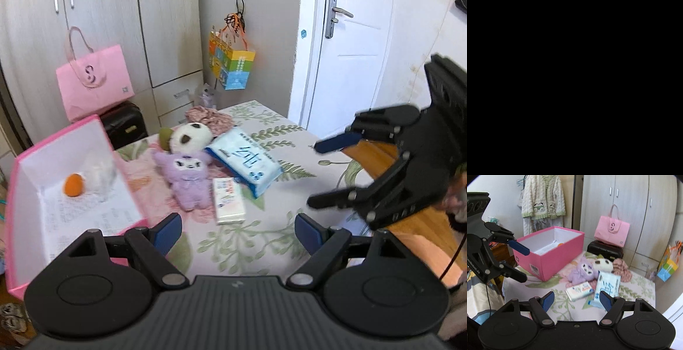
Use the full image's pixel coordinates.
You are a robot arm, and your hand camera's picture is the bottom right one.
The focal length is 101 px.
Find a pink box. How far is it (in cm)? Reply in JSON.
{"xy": [553, 261], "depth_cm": 34.0}
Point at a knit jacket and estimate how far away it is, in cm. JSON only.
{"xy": [542, 198], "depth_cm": 84.6}
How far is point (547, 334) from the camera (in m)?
0.04
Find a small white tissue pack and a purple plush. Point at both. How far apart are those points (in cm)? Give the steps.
Small white tissue pack: at (580, 290), depth: about 30.4 cm
Purple plush: at (583, 271), depth: about 34.6 cm
Difference in the image plane: about 6.1 cm
Depth difference = 34.6 - 30.4 = 4.2 cm
Distance = sqrt(difference in the image plane^2 + depth difference^2) = sqrt(6.1^2 + 4.2^2) = 7.4 cm
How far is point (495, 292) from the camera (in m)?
0.70
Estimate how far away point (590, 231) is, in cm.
111.1
